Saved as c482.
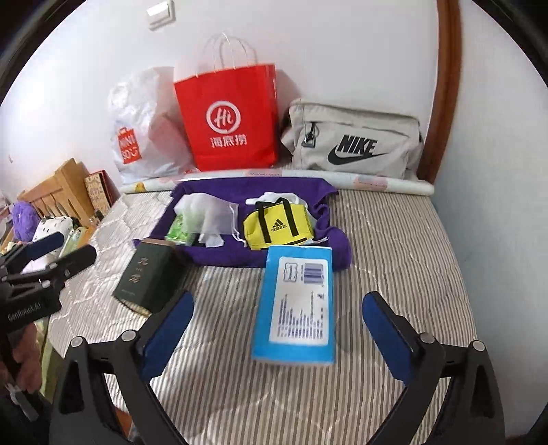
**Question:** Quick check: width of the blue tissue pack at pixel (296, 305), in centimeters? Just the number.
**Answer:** 8.8

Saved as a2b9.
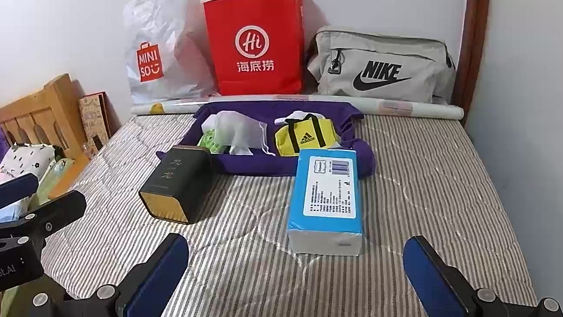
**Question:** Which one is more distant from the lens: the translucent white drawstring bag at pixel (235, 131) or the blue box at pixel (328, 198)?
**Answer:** translucent white drawstring bag

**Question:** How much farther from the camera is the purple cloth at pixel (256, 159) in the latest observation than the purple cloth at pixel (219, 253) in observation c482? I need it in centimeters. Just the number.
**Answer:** 12.1

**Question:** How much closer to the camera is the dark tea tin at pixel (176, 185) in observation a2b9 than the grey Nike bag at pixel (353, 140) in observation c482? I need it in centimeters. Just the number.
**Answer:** 6.1

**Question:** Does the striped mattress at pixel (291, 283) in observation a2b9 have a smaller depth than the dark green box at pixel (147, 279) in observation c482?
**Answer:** No

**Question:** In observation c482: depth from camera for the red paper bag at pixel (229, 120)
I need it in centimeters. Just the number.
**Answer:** 43.9

